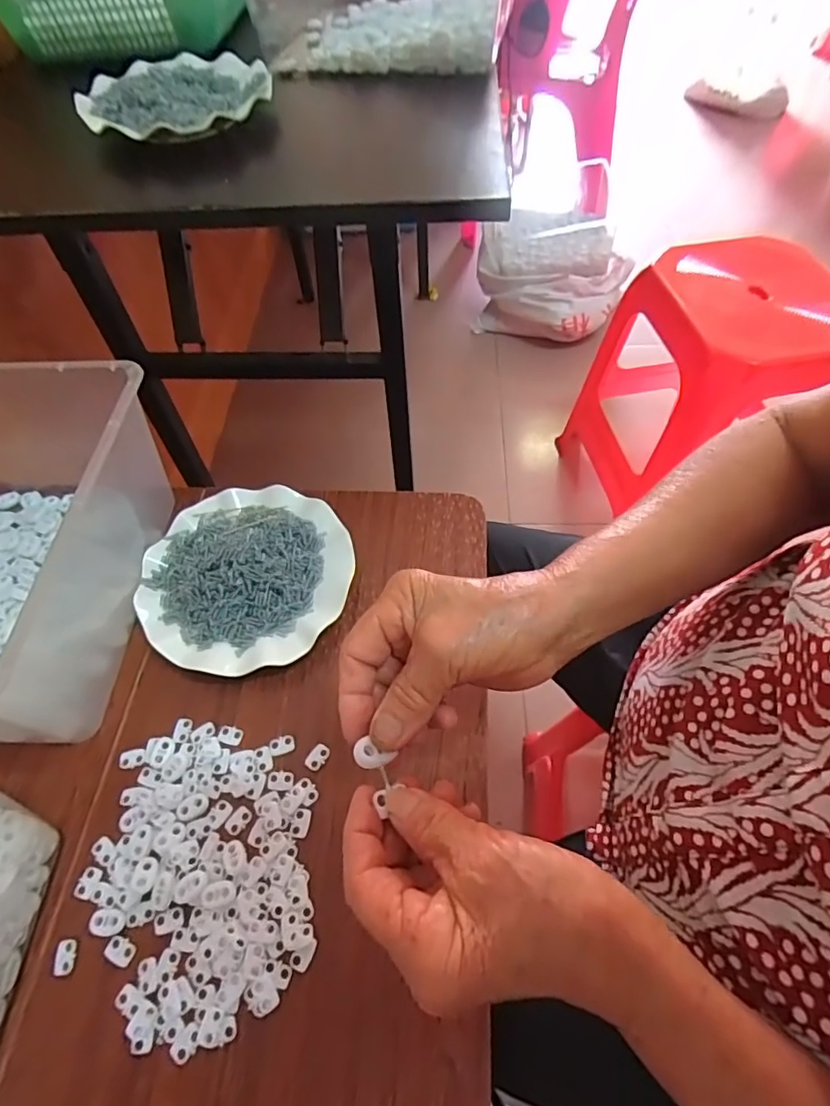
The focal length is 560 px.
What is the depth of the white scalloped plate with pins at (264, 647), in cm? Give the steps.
Endpoints: (141, 578), (353, 578)
Real size: about 18.5 cm
Size in pixels = 353 - 141 = 212 px
Distance from the camera = focal length * real size / size in pixels = 560 * 18.5 / 212 = 48.9 cm
